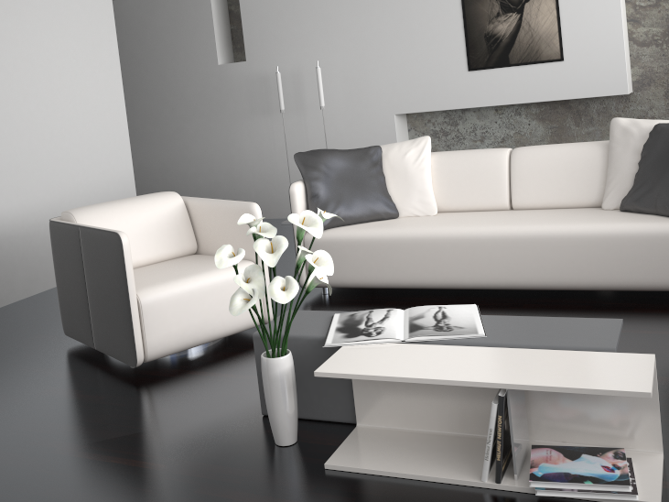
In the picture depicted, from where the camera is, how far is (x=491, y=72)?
6.35 meters

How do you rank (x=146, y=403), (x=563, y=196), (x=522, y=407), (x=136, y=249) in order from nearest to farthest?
(x=522, y=407) < (x=146, y=403) < (x=136, y=249) < (x=563, y=196)

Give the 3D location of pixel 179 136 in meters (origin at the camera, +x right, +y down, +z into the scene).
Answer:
(-1.52, -1.12, 7.78)

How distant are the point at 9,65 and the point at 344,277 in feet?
8.83

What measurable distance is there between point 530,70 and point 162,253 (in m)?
3.44

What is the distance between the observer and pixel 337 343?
2811 millimetres

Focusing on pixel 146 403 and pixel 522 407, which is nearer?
pixel 522 407

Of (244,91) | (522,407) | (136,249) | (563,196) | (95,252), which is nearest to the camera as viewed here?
(522,407)

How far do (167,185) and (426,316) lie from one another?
5447 millimetres

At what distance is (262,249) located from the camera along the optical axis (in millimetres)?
2580

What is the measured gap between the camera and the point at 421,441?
2.74 meters

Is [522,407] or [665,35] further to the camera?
[665,35]

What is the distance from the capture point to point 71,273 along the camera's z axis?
3987 mm

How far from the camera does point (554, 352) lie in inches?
101

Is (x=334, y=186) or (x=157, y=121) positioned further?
(x=157, y=121)

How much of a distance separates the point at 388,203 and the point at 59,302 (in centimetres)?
189

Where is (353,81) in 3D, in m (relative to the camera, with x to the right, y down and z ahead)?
(0.17, -1.46, 6.87)

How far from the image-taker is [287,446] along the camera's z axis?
2.84 meters

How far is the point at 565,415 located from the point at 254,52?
17.5 ft

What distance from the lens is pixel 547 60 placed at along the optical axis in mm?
6146

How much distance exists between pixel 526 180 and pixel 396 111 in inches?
93.0

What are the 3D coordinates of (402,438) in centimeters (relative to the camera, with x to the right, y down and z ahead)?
(22, 61, 278)

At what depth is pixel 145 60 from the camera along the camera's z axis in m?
7.76
